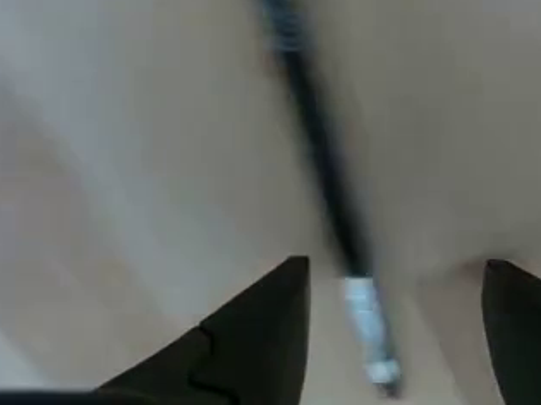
Tell me how far into the scene the paintbrush at 304,98 sits, measured from the camera. Use mm.

about 97 millimetres

Tell me the distance from the viewpoint to pixel 311,24. Use mm.

about 92 millimetres

Estimate the camera's range to pixel 83,81. Use mm.

about 103 millimetres

